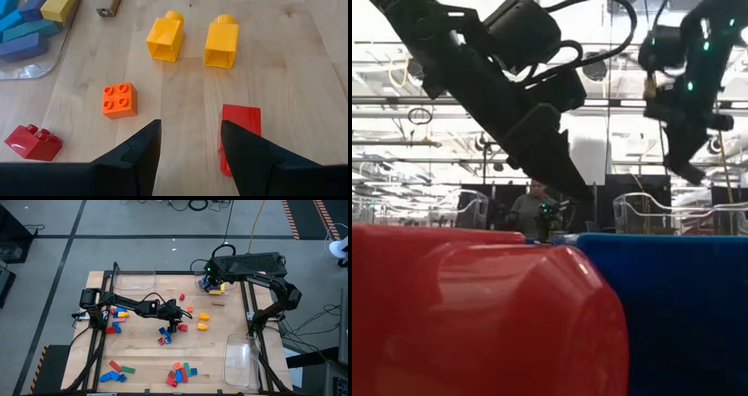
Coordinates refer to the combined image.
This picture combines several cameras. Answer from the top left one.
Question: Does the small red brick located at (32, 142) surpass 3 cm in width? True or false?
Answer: True.

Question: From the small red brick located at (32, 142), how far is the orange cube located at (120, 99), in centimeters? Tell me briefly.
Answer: Roughly 8.8 cm in a straight line.

